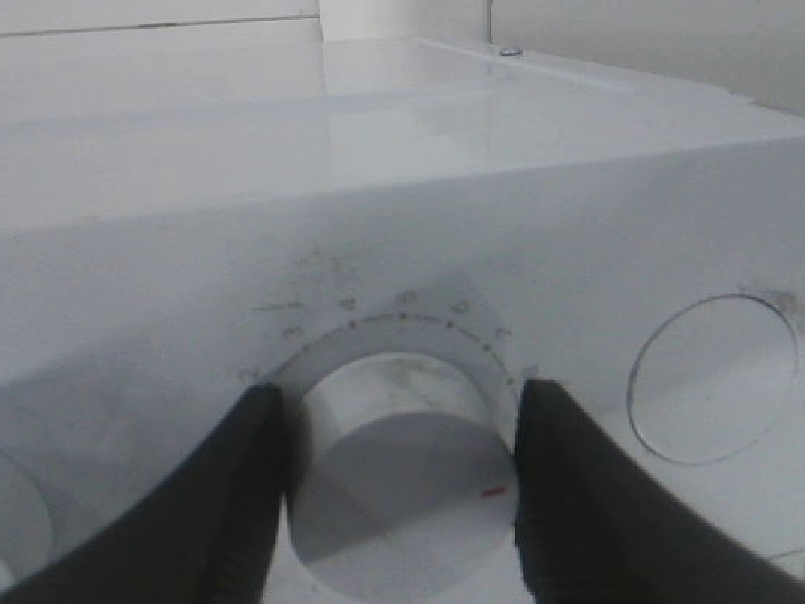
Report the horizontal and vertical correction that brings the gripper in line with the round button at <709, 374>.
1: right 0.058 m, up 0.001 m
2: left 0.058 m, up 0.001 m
1
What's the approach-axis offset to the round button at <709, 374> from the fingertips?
0.018 m.
